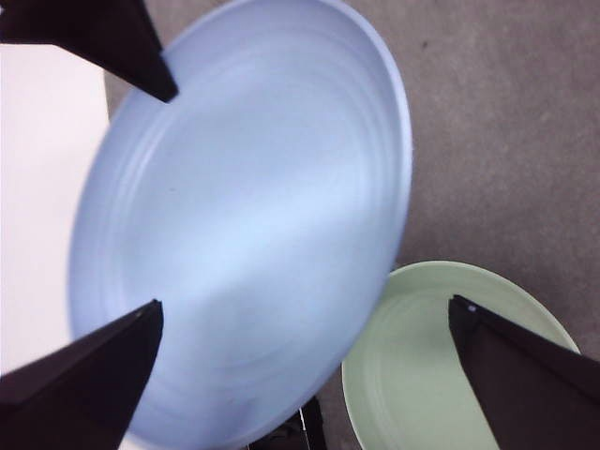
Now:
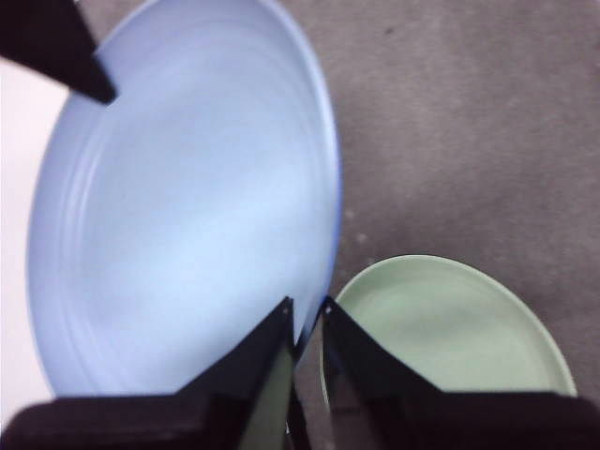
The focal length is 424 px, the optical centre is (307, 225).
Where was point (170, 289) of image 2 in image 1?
[219, 276]
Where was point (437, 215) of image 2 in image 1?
[466, 224]
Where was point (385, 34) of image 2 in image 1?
[422, 47]
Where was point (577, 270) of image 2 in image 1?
out of view
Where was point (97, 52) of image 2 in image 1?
[164, 53]
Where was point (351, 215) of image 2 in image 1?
hidden
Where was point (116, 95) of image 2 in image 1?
[178, 93]
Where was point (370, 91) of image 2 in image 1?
hidden
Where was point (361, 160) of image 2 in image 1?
hidden
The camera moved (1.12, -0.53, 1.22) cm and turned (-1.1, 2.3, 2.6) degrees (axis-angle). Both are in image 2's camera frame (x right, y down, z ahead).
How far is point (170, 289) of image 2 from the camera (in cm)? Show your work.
Same point in image 1: (219, 276)
Lens distortion: small
With the camera's turn undone = (219, 276) rotated by (1.1, -2.3, -2.6) degrees = (204, 273)
Disparity in x = 204 - 170 = 34 px
Pixels from centre = 204 - 307 = -103 px
Depth = (focal length * move right - pixels from centre * move ahead) / disparity = (424 * 1.12 - (-103) * 1.22) / 34 = (474.88 - (-125.66)) / 34 = 600.54 / 34 = 17.7 cm
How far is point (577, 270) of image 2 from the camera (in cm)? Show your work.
Same point in image 1: out of view, so can't triangulate
Depth: about 27.1 cm
